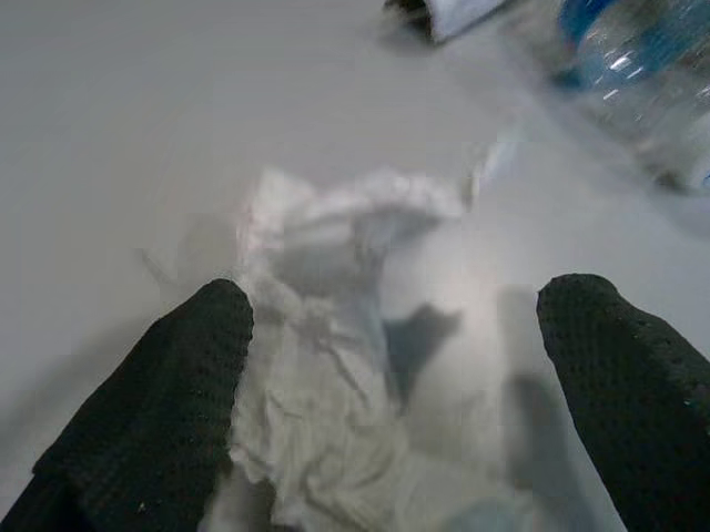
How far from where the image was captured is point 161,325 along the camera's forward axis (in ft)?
0.25

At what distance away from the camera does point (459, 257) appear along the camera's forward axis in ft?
0.43

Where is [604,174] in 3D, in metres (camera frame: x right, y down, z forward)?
(0.084, -0.032, 0.156)

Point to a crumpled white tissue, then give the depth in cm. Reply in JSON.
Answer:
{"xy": [334, 377], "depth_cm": 9.7}

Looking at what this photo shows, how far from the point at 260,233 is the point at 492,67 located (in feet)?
0.45

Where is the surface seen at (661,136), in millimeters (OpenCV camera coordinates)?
(103, -44, 154)

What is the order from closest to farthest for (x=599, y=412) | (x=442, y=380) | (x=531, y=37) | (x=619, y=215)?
(x=599, y=412), (x=442, y=380), (x=619, y=215), (x=531, y=37)

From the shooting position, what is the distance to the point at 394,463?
90 mm

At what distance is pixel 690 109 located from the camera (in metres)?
0.14

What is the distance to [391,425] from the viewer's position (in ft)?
0.31

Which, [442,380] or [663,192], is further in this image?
[663,192]

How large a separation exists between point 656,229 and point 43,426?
0.579ft

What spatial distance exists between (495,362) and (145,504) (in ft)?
0.27

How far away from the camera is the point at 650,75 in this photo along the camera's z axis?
0.512ft

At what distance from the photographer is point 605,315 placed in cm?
7.8

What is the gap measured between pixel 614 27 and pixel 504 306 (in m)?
0.12

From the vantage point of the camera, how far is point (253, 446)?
0.08 m

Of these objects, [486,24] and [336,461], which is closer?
[336,461]
